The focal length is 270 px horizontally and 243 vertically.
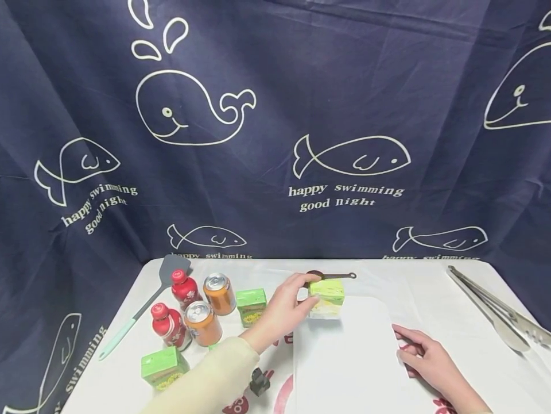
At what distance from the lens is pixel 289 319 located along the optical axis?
1.526 feet

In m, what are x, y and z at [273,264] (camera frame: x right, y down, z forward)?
(-0.007, 0.188, 0.798)

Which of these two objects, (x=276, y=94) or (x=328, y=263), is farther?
(x=328, y=263)

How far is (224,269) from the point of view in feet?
2.56

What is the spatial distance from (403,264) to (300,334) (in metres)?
0.37

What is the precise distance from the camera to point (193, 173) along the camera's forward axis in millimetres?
593

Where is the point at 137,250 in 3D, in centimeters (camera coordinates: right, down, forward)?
(-41.8, 14.6, 79.8)

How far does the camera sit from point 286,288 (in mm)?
497

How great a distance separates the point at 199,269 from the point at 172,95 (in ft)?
1.77

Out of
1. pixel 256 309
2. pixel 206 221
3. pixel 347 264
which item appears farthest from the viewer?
pixel 347 264

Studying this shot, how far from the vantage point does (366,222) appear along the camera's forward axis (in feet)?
2.29

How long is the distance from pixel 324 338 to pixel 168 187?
0.52m

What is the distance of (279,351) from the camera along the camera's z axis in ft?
1.95

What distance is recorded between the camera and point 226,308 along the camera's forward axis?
2.189ft

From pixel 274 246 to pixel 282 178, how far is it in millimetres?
255

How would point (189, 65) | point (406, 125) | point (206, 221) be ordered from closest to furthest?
1. point (189, 65)
2. point (406, 125)
3. point (206, 221)

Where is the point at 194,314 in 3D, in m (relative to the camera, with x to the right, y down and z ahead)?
(-0.169, 0.250, 0.558)

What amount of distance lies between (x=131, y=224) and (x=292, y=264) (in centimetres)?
47.8

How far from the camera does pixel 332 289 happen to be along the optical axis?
52.5 cm

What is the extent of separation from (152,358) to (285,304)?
276mm

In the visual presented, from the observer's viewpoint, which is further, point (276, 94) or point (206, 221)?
point (206, 221)

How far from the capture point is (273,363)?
22.66 inches

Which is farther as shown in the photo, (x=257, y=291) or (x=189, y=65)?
(x=257, y=291)
